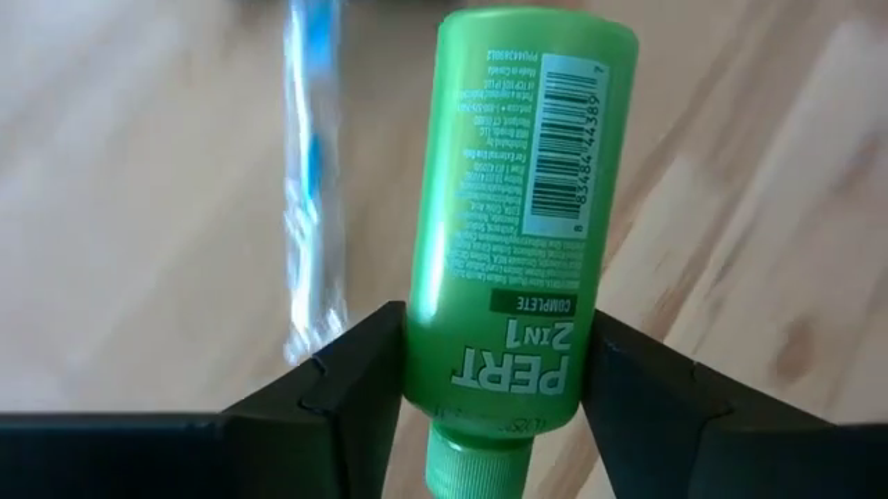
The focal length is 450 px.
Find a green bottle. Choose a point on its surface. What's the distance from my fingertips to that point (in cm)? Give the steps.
Where the fingertips would meet: at (488, 331), depth ≈ 11.0 cm
Green bottle: at (521, 208), depth ≈ 8.1 cm
Forward = object depth - fingertip depth = 8.1 - 11.0 = -2.9 cm
Right of the fingertips ≈ 0.3 cm
Down from the fingertips ≈ -2.7 cm
Total distance = √(forward² + right² + down²) = √((-2.9)² + 0.3² + (-2.7)²) = 4.0 cm
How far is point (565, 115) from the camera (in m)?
0.078
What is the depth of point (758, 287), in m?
0.236
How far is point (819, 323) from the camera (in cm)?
23.7
